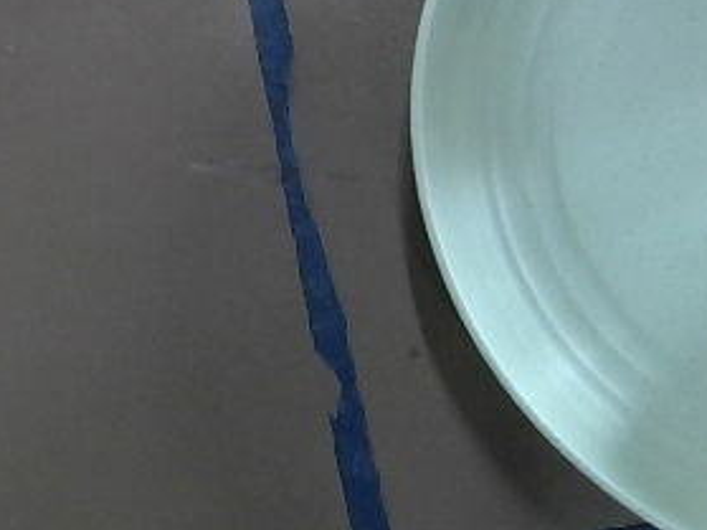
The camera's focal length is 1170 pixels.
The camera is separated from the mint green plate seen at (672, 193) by 12 inches.
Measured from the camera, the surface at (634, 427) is 12 inches away.
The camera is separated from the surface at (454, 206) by 12 inches.
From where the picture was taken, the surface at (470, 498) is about 13 inches away.
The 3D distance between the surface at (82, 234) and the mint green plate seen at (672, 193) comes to 6 inches.
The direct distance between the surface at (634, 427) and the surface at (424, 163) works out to 3 inches.
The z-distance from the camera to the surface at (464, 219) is 12 inches.
